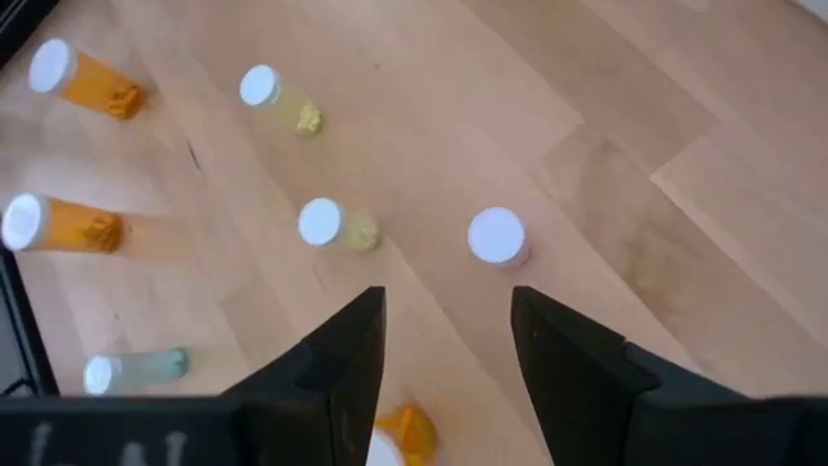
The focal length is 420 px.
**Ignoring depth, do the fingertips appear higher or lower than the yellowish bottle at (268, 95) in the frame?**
lower

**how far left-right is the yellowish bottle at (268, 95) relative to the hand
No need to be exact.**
0.10 metres left

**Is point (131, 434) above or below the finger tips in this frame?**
below

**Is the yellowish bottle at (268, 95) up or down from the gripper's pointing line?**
up

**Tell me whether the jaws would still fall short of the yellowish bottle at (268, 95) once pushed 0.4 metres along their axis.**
no

